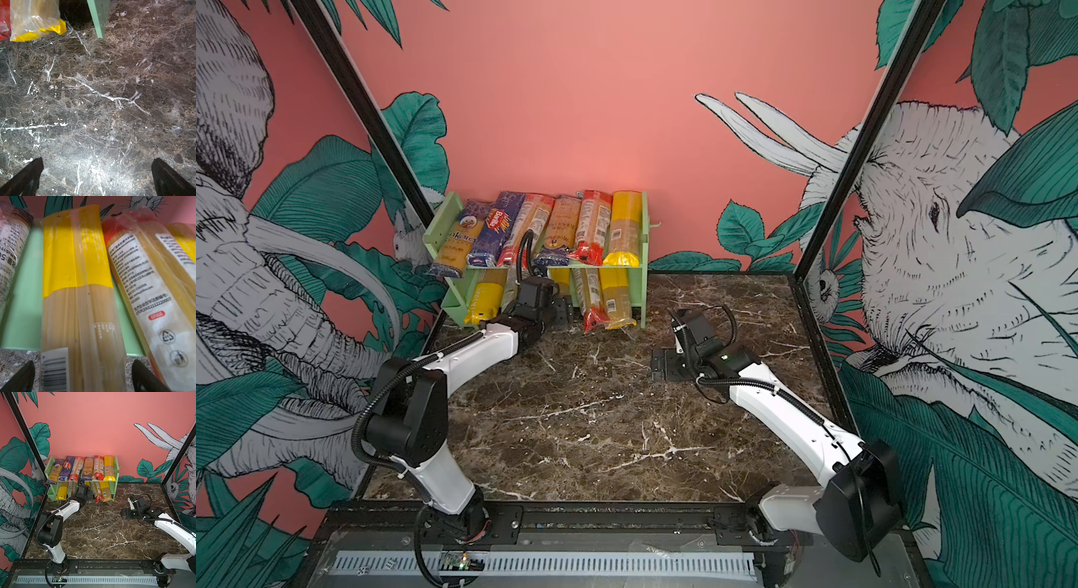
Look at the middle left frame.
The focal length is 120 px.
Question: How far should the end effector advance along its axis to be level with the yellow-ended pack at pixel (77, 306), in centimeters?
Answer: 2.6 cm

